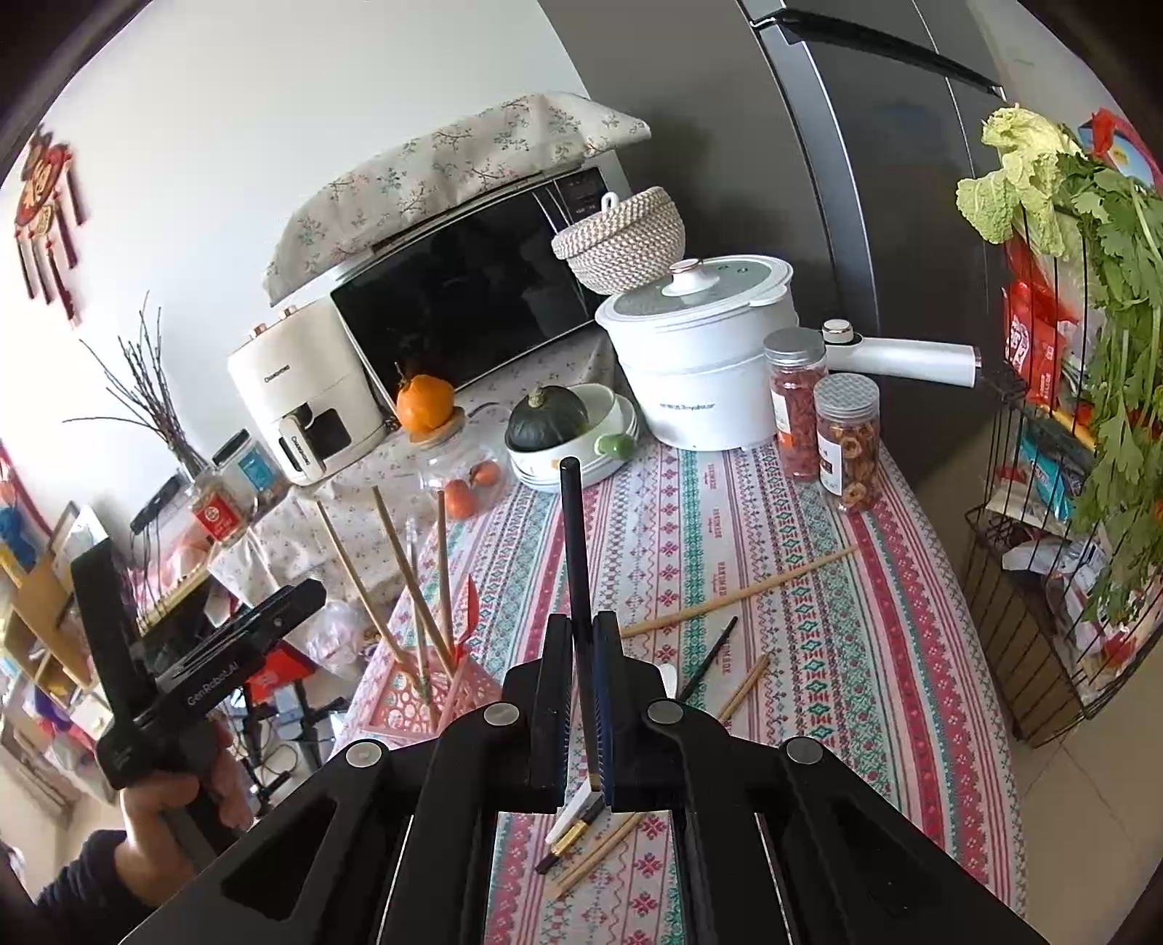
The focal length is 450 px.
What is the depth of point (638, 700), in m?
0.08
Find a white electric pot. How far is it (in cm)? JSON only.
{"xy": [688, 336], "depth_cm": 39.9}
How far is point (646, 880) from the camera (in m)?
0.21
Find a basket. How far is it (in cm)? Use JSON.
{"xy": [624, 247], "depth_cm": 45.5}
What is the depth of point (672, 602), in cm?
38.6
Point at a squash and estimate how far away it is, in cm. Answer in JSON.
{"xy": [551, 415], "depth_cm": 52.3}
